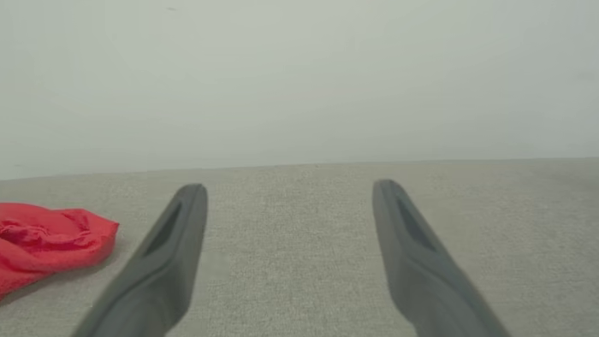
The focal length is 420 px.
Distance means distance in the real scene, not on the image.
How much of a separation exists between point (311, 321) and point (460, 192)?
9.09 inches

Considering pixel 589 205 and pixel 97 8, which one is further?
pixel 97 8

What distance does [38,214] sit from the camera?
330 mm

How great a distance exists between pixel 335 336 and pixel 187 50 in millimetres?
472

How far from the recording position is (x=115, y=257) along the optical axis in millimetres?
330

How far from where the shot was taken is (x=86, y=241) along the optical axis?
305 mm

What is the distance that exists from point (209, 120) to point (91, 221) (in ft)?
1.107

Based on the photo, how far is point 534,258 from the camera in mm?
322

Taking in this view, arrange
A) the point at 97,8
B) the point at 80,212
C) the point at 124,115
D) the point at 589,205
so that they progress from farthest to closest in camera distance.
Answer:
the point at 124,115 → the point at 97,8 → the point at 589,205 → the point at 80,212

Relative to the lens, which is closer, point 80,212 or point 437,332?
point 437,332

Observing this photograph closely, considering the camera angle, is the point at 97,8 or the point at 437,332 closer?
the point at 437,332

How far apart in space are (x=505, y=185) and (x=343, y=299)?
0.252 meters

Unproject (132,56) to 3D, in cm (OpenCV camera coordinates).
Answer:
(-23.9, -16.1, 59.6)

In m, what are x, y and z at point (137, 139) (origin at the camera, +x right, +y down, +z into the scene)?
(-0.252, -0.045, 0.650)

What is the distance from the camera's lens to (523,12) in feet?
2.016

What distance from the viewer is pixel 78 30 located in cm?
57.5

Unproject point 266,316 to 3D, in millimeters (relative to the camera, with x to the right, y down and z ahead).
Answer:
(-22, 96, 274)

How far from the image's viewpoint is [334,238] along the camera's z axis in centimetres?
34.9

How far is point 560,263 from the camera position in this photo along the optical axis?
12.54 inches

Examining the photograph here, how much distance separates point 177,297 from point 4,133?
0.693 m

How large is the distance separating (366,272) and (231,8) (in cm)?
42.9

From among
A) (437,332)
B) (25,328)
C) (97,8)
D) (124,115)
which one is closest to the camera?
(437,332)

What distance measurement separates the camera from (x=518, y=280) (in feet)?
0.988
